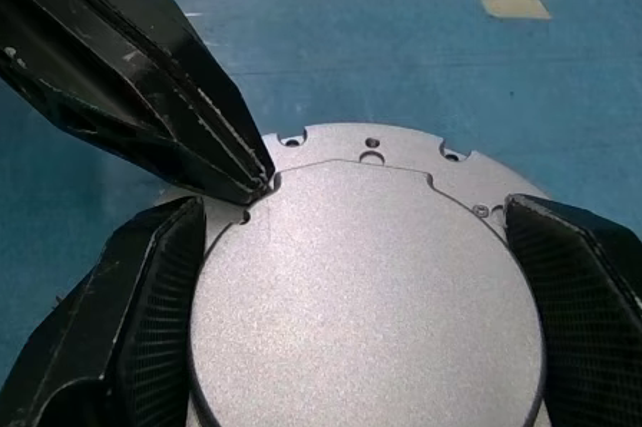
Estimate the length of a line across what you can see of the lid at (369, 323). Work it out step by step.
Real size ≈ 5.0 cm
Edges: (190, 326), (537, 321)
Size in pixels = √((537 - 190)² + (326 - 321)²) = 347 px
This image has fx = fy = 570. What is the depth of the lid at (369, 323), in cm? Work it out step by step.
Distance from the camera = focal length × real size / size in pixels = 570 × 5.0 / 347 = 8.2 cm
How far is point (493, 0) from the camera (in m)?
0.221
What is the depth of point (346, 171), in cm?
10.2
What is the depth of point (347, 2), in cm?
21.4
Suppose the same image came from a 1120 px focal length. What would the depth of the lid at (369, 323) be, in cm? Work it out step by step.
Distance from the camera = focal length × real size / size in pixels = 1120 × 5.0 / 347 = 16.1 cm
